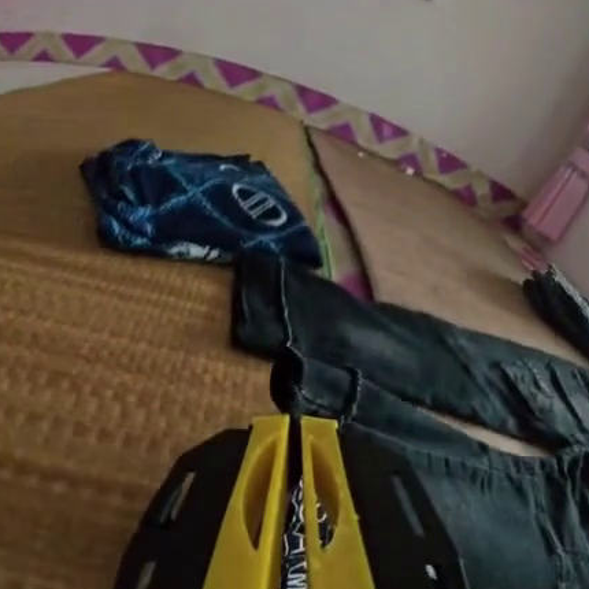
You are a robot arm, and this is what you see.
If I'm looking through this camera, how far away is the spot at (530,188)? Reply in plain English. I'd say 235.4 centimeters.
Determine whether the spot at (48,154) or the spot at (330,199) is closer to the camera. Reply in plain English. The spot at (48,154) is in front.
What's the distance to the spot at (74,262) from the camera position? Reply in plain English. Roughly 39.6 centimeters.
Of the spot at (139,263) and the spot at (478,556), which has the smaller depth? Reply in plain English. The closer one is the spot at (478,556).
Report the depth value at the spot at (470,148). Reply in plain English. Depth: 225.3 centimeters.
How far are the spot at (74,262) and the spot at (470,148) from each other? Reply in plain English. ~243.9 centimeters
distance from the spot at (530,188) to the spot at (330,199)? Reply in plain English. Straight line: 206.0 centimeters.
